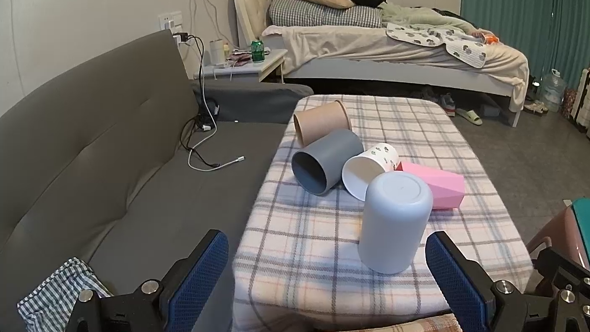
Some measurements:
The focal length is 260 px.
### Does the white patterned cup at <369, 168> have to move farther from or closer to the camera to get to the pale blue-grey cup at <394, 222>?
closer

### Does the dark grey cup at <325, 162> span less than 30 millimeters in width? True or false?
false

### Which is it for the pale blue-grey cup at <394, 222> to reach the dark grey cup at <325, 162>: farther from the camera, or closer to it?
farther

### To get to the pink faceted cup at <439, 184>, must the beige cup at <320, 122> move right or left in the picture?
right

